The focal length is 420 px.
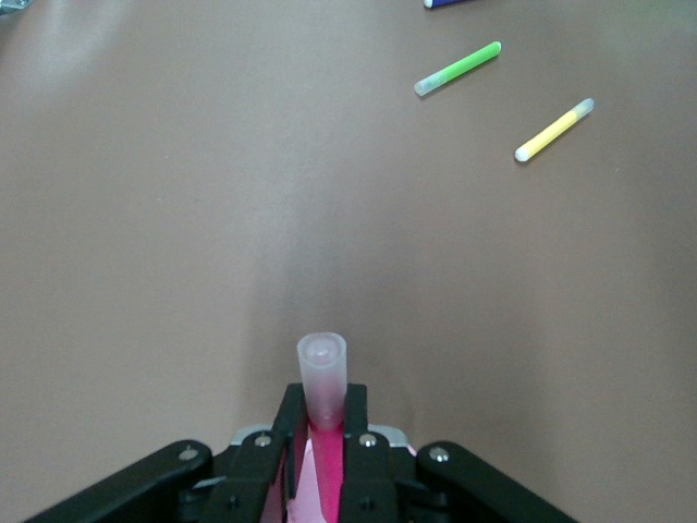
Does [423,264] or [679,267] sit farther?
[679,267]

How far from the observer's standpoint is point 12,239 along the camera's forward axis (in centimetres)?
36.3

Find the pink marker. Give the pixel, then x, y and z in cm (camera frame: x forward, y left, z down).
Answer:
[323,384], at (14.3, 0.9, 4.0)

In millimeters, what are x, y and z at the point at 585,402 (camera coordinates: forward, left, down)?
(363, -203, 118)

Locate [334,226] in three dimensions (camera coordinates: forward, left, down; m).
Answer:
(0.402, 0.016, -0.038)

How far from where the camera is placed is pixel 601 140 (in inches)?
19.00

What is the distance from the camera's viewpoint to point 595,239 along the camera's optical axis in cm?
42.9

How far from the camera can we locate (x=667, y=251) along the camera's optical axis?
1.420ft

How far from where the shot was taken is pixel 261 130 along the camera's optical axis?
1.429 feet

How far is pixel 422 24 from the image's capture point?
52.4 cm

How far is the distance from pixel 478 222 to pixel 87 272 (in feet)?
1.189

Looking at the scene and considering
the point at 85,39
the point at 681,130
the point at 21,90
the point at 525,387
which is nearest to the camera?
the point at 525,387

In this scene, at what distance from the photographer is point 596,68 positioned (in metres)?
0.528

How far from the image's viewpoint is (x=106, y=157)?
404 mm

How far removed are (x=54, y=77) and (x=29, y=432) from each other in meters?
0.347

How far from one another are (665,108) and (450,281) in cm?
37.9

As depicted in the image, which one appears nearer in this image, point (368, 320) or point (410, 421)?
point (410, 421)

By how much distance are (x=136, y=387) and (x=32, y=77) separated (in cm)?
34.3
